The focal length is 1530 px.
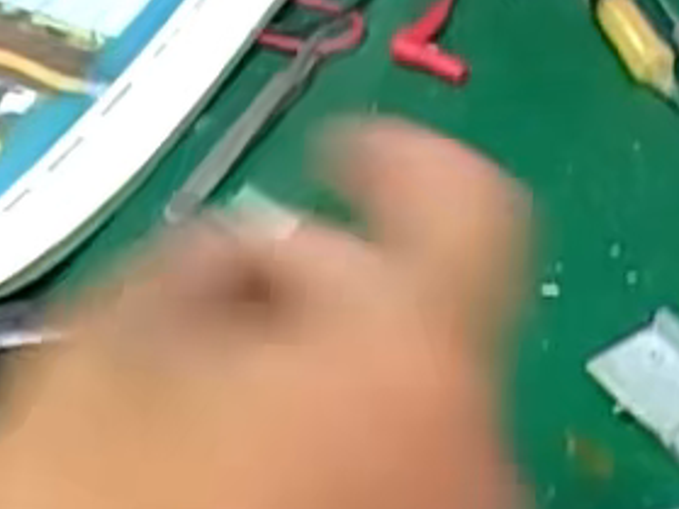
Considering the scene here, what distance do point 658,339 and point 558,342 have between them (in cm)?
3.3

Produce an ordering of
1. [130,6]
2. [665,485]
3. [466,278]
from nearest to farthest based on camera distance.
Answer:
[466,278] < [665,485] < [130,6]

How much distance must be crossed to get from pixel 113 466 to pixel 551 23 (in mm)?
431

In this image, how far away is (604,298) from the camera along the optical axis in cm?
51.6

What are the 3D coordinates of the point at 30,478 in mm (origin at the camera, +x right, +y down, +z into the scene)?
(-50, 36, 245)

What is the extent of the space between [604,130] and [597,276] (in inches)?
2.96

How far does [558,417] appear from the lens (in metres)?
0.48

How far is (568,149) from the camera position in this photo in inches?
22.45

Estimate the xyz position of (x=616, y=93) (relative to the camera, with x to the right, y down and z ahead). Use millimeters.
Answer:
(107, -62, 591)

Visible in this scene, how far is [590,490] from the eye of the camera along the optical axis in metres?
0.46

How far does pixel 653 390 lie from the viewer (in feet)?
1.54

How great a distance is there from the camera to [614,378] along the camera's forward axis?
478 mm

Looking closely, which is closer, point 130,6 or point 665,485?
point 665,485

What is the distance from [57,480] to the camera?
242 mm

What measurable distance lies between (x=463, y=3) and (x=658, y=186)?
0.14 metres

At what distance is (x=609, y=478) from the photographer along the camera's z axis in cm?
45.9

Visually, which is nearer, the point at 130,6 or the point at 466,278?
the point at 466,278

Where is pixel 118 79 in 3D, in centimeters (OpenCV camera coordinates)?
(-8.5, -6.8, 58.9)

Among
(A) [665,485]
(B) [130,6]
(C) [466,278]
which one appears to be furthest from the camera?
(B) [130,6]

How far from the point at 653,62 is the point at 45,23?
0.25 meters

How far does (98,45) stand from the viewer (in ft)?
2.02

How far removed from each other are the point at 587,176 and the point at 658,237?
4.0 cm
